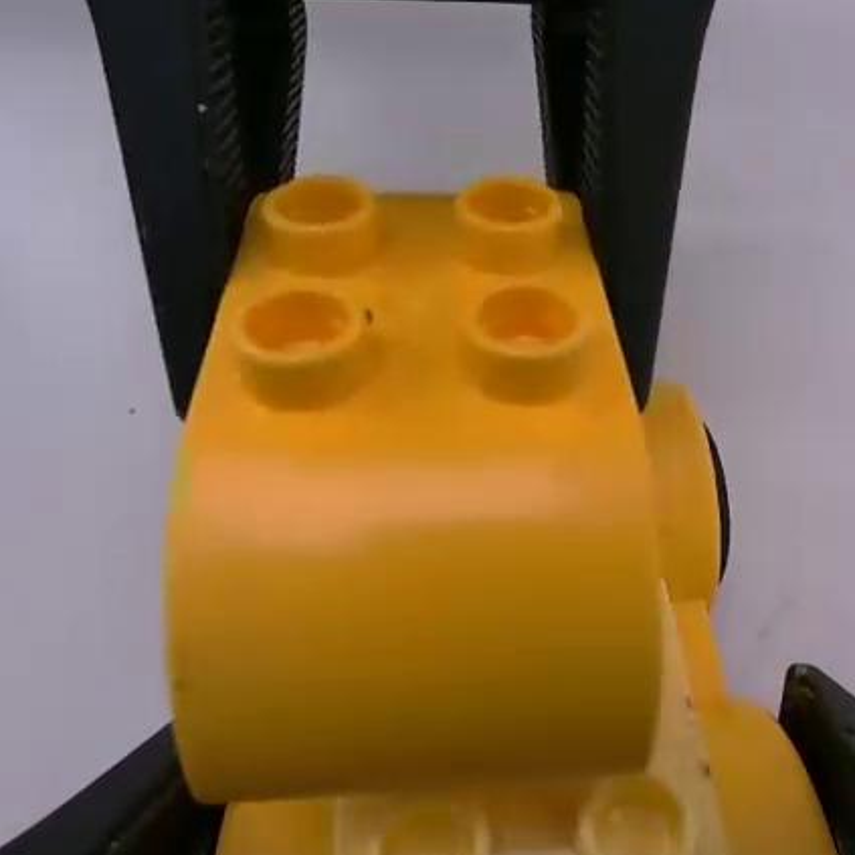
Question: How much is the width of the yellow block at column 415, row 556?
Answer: Something like 33 mm.

